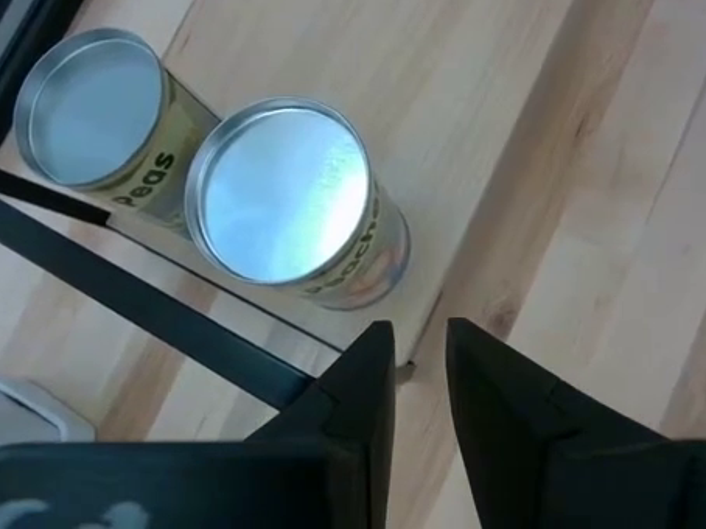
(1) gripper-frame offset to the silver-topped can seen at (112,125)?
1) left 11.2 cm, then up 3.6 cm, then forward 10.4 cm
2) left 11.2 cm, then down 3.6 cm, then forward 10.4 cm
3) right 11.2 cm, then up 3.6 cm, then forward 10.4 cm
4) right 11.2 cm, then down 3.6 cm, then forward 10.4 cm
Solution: 1)
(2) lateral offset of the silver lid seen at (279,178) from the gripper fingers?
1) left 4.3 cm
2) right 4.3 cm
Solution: 1)
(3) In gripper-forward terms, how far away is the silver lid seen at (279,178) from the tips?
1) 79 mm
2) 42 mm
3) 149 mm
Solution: 1)
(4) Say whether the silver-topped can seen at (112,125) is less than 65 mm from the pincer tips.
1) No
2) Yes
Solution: 1)
